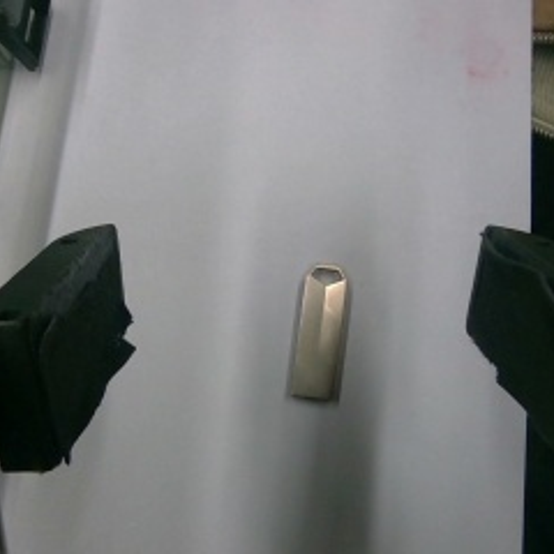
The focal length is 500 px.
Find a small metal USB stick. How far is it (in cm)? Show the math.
Position in the image: (319, 333)
Endpoints: (313, 400), (326, 267)
Size in the image = sqrt((326 - 313)**2 + (400 - 267)**2) = 134 px
Actual size ~ 3.8 cm
Depth = focal length * actual size / size in the image = 500 * 3.8 / 134 = 14.2 cm
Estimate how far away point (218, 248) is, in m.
0.15
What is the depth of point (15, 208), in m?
0.16
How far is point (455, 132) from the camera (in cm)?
15.5
